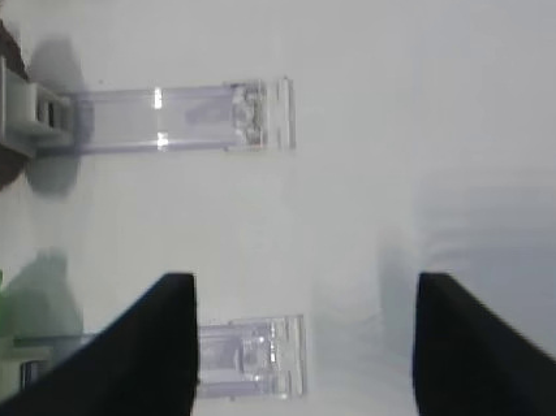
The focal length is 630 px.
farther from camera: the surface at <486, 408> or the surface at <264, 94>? The surface at <264, 94>.
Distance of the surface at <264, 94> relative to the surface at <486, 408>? 279mm.
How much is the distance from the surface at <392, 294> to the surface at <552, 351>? 84mm.
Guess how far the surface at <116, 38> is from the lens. 356mm.
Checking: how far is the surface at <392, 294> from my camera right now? 327mm.
